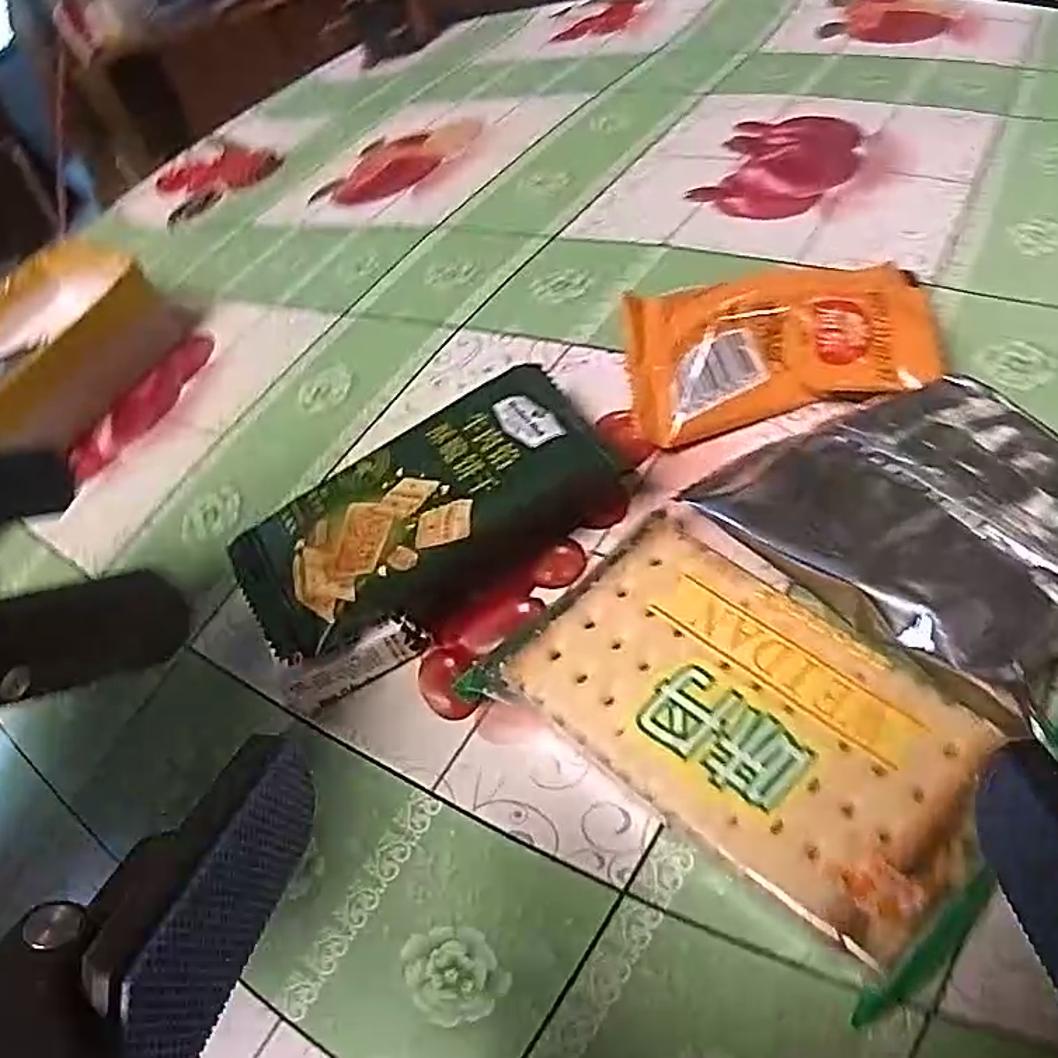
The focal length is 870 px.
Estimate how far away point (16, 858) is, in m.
0.175
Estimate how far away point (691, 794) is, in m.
0.140
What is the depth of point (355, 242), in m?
0.353
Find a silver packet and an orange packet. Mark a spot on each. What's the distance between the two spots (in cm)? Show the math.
Silver packet: at (954, 532), depth ~ 15.9 cm
Orange packet: at (752, 350), depth ~ 21.8 cm
Offset in the image plane ~ 5.5 cm
Depth offset = 21.8 - 15.9 = 5.9 cm
Straight-line distance = sqrt(offset in the image plane**2 + depth offset**2) = sqrt(5.5**2 + 5.9**2) = 8.1 cm
